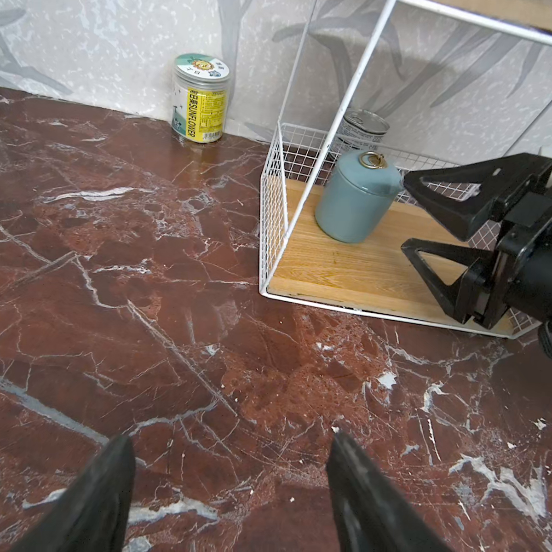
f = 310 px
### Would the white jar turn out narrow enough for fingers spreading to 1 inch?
Nope

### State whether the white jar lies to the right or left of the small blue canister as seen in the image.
left

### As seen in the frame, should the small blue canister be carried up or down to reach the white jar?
up

